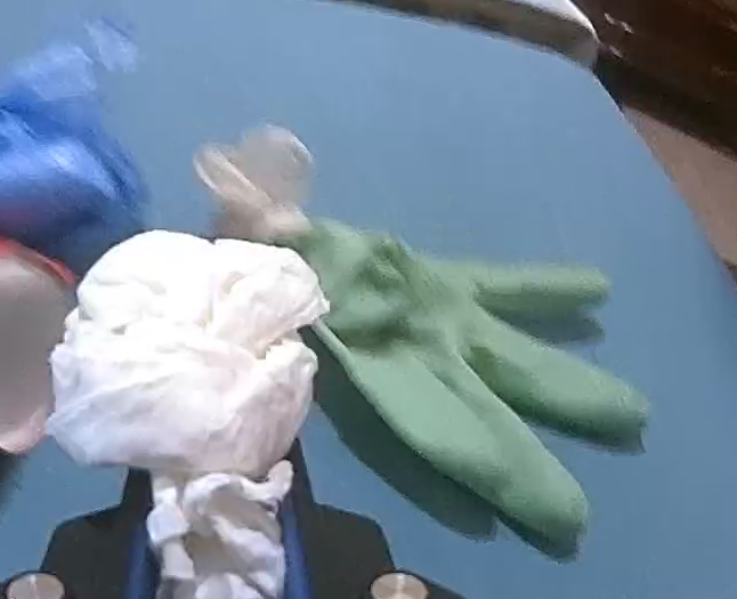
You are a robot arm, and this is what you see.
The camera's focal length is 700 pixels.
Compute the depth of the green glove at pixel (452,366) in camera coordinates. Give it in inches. 8.2 inches.
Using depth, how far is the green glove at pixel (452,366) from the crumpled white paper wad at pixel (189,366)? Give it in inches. 4.9 inches.
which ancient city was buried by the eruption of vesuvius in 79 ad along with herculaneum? pompeii
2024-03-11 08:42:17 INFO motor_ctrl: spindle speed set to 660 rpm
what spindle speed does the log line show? the log shows a spindle speed of 660 rpm.
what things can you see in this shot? there's a green rubber glove, a crumpled white wad, a shiny blue crumpled thing, a pale translucent scrap, part of a pale item with a red edge, and a dark gripper, on a blue surface.
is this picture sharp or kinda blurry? it's kinda blurry, with some motion blur on things like the blue item at the left.
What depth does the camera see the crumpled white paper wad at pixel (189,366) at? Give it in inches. 3.8 inches.
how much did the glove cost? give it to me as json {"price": null, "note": "can't tell the price from a photo"}
